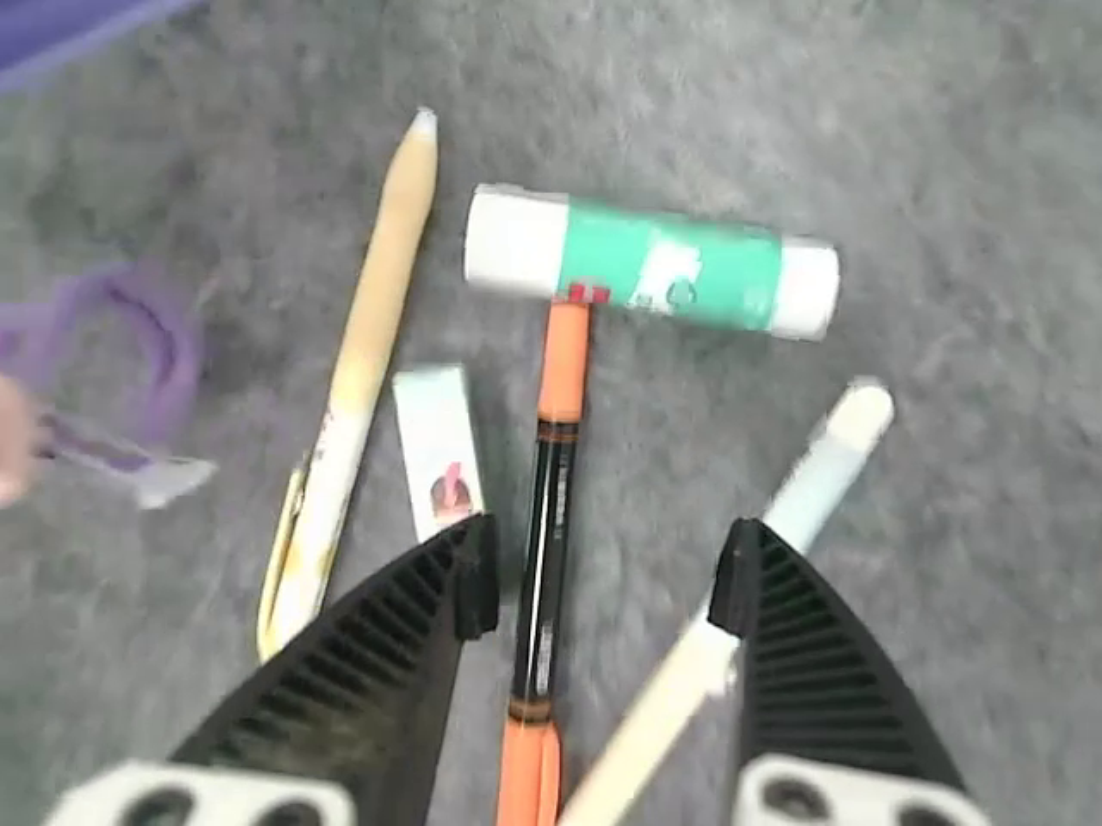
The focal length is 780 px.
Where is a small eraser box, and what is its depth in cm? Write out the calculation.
Location: (439, 467)
Opposite edges: (403, 456), (473, 445)
Span in pixels = sqrt((473 - 403)**2 + (456 - 445)**2) = 71 px
Actual span ~ 1.6 cm
Depth = focal length * actual span / span in pixels = 780 * 1.6 / 71 = 17.6 cm
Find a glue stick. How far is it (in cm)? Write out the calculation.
Location: (653, 274)
Opposite edges: (466, 233), (837, 292)
Span in pixels = sqrt((837 - 466)**2 + (292 - 233)**2) = 376 px
Actual span ~ 8.3 cm
Depth = focal length * actual span / span in pixels = 780 * 8.3 / 376 = 17.2 cm
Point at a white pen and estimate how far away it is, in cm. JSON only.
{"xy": [808, 480], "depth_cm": 18.5}
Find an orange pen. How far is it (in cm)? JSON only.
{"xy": [546, 518], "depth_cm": 18.6}
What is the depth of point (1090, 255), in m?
0.184
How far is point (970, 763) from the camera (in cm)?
19.8
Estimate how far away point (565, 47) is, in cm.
18.5
